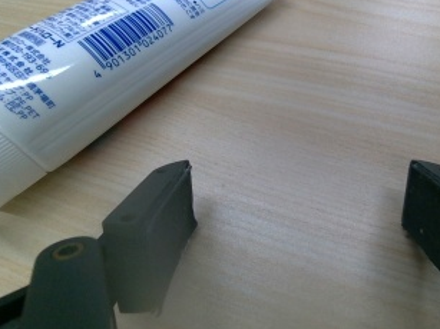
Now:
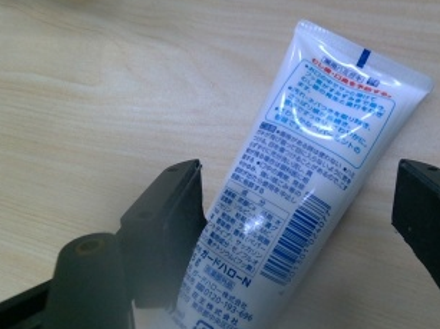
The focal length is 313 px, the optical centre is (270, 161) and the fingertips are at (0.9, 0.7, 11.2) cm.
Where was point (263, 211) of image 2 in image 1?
[104, 5]
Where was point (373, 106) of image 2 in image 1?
out of view
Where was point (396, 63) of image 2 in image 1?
out of view
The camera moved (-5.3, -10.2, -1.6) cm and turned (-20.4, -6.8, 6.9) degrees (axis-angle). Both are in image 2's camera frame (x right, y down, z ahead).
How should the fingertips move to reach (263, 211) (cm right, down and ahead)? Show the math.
Match in image 1: (104, 5)
Lens distortion: small
Without the rotation = (104, 5) rotated by (20.4, 6.8, -6.9) degrees = (83, -127)
Disparity in y = -127 - 211 = -338 px
Pixels from centre = -127 - 161 = -288 px
Depth = (focal length · move down - pixels from centre · move ahead) / disparity = (313 · (-10.2) - (-288) · (-1.6)) / (-338) = (-3192.6 - 460.8) / (-338) = -3653.4 / (-338) = 10.8 cm
Right of the camera = (x - centre x) · depth / focal length = (263 - 270) · 10.8 / 313 = -0.2 cm
Down from the camera = (y - centre y) · depth / focal length = (211 - 161) · 10.8 / 313 = 1.7 cm
Offset = (right, down, depth) - fingertips = (-0.2, 1.7, 10.8) - (0.9, 0.7, 11.2) = (-1.1, 1.0, -0.4) cm
Between the fingers? yes
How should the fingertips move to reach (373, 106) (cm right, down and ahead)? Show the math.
Match in image 1: out of view, so can't triangulate
Depth by eye ≈ 12.1 cm
Right of the camera = (x - centre x) · depth / focal length = (373 - 270) · 12.1 / 313 = 4.0 cm
Down from the camera = (y - centre y) · depth / focal length = (106 - 161) · 12.1 / 313 = -2.1 cm
Offset = (right, down, depth) - fingertips = (4.0, -2.1, 12.1) - (0.9, 0.7, 11.2) = (3.1, -2.8, 0.9) cm
Between the fingers? no
